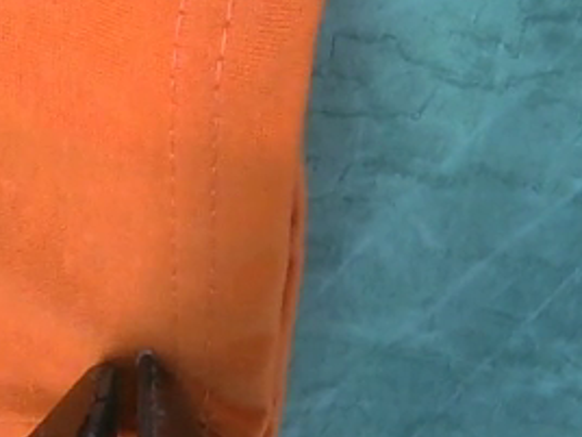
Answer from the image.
Judge whether point (77, 207) lies more than 10 centimetres away from the camera. True or false?
True
Camera distance of point (381, 257)?
Approx. 14.2 centimetres
Identify the one closer to the camera: point (307, 411) or point (148, 214).
Point (148, 214)
